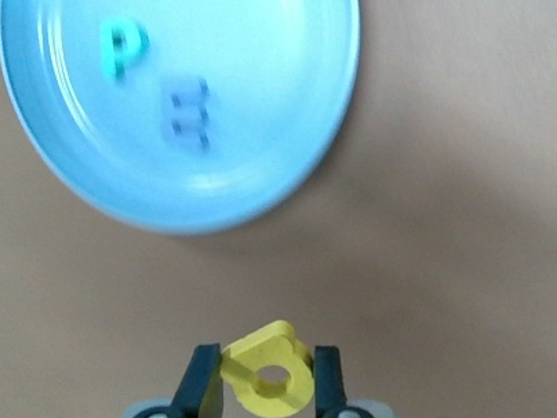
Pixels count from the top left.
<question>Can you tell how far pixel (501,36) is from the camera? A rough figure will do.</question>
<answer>23 cm</answer>
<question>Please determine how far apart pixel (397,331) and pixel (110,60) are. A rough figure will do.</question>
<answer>21 cm</answer>
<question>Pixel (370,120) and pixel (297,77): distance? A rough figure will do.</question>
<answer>4 cm</answer>
